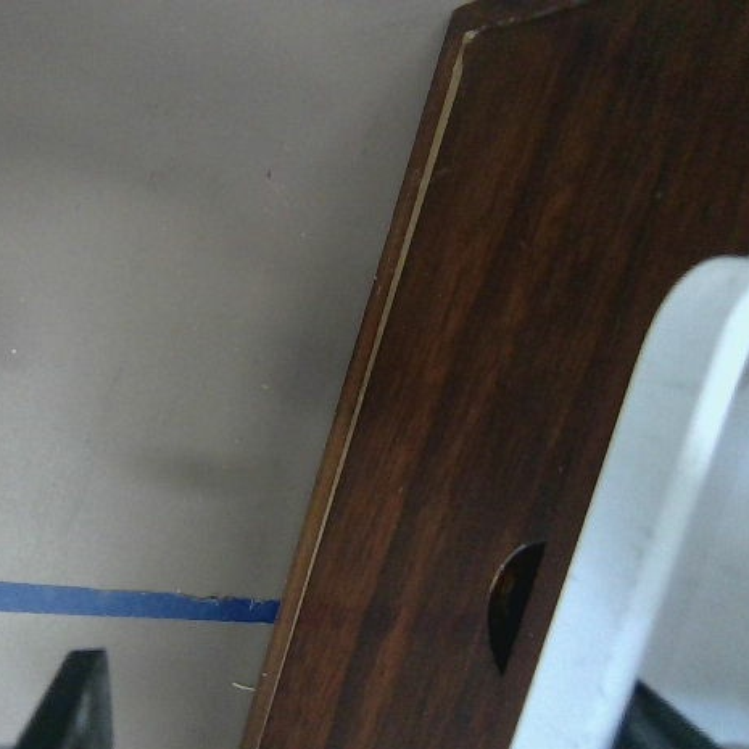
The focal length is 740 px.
Q: does the white bar handle located at (x=662, y=530) fall within 6 inches of gripper tips
Answer in JSON.
A: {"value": true}
